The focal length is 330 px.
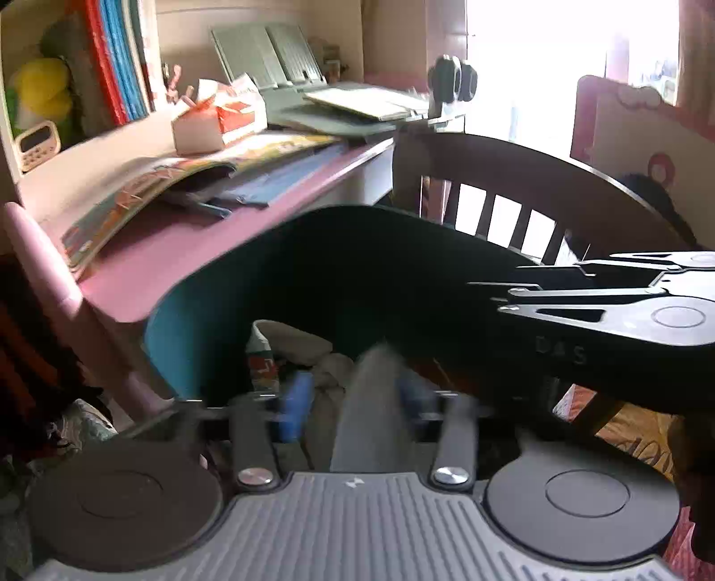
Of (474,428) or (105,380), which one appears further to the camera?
(105,380)

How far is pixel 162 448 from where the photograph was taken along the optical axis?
0.061 metres

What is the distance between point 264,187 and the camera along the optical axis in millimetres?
312

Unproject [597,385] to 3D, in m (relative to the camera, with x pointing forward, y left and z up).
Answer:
(0.082, -0.076, -0.028)

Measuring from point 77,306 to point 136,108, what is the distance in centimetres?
39.8

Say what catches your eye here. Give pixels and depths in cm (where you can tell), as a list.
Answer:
- crumpled white tissue (371, 402)
- teal plastic bin (188, 331): 20.6 cm

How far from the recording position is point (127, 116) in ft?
1.266

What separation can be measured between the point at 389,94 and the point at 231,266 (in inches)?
23.38

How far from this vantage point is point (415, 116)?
541mm

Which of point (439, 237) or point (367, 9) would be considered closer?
point (439, 237)

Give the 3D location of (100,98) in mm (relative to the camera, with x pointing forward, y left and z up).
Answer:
(337, 396, 311)

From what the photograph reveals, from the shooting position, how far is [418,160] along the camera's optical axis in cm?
44.4

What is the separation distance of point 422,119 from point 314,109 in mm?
195

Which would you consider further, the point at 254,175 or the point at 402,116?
the point at 402,116

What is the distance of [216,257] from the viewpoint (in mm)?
222

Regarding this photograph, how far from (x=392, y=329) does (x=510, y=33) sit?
135.5 centimetres

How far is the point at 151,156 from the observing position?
0.446m

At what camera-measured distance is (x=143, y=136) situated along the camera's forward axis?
42.9 centimetres
